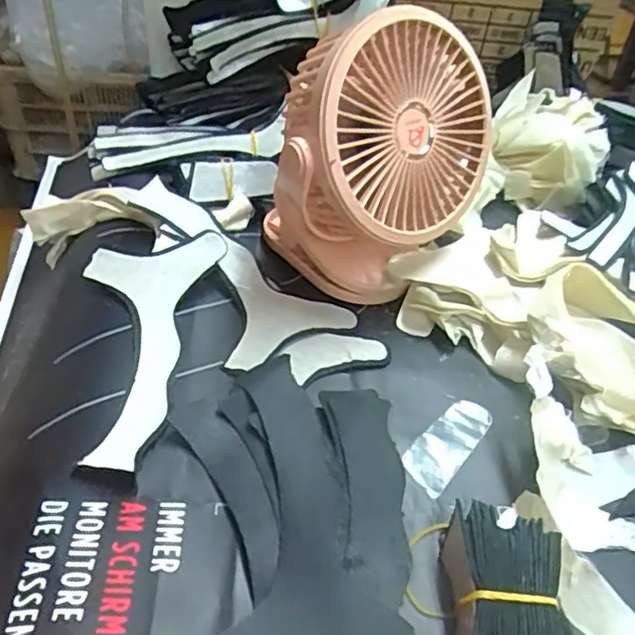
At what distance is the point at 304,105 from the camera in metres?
0.356

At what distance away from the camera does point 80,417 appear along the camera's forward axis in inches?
13.43

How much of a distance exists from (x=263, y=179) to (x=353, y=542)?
0.951 feet

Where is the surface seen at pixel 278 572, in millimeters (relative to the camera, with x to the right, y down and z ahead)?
(-17, 113, 273)

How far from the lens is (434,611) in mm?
275

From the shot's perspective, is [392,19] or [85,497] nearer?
[85,497]

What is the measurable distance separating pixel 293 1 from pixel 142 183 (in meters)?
0.205

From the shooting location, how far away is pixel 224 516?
302mm

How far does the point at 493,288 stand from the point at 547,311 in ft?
0.166

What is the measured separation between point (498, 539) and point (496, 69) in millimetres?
556

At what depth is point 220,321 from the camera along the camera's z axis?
0.412m

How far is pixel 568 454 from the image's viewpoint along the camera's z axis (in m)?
0.327

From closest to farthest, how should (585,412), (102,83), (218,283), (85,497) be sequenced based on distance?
(85,497) → (585,412) → (218,283) → (102,83)

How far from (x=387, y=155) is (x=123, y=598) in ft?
0.853

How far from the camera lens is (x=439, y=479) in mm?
328

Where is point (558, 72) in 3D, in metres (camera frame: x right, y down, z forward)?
(0.217, -0.220, 0.584)

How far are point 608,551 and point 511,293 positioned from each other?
0.167 m

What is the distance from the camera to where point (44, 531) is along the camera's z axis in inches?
11.27

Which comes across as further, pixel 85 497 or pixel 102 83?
pixel 102 83

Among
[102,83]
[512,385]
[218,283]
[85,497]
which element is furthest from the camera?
[102,83]

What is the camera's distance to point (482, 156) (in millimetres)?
385

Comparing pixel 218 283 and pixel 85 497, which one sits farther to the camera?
pixel 218 283

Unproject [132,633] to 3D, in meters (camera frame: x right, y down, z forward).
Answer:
(-0.077, 0.132, 0.254)
